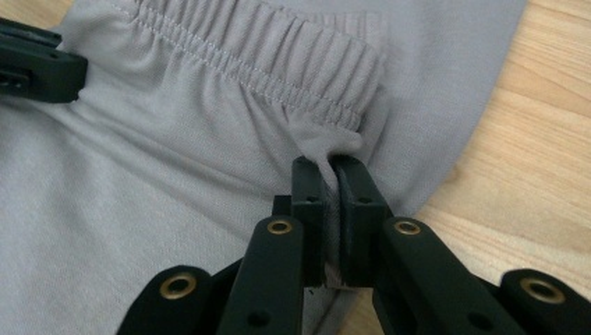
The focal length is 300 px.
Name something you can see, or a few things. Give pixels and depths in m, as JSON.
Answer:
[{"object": "light wooden table", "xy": [535, 140], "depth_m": 0.121}, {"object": "grey pants", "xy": [173, 173], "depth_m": 0.102}, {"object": "stretchy waistband", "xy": [265, 59], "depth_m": 0.101}]

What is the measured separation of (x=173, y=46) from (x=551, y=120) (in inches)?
6.06

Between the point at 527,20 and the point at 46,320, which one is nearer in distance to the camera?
the point at 46,320

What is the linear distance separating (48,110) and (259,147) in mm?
96

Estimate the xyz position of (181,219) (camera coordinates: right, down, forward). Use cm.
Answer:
(-3.6, 1.7, 9.6)

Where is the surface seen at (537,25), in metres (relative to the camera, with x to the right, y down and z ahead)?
(0.120, -0.070, 0.149)

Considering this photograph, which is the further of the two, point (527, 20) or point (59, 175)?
point (527, 20)

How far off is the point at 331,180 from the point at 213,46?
63mm

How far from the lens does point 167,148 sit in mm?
107

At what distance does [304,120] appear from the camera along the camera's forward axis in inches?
3.93

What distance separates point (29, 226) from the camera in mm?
96

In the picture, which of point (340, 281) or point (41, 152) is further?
point (41, 152)

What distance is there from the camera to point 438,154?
0.324 feet

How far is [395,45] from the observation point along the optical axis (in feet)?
0.43

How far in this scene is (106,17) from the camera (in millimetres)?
107

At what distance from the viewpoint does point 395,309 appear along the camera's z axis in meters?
0.07

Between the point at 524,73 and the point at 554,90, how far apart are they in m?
0.01

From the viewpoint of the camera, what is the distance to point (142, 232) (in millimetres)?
95
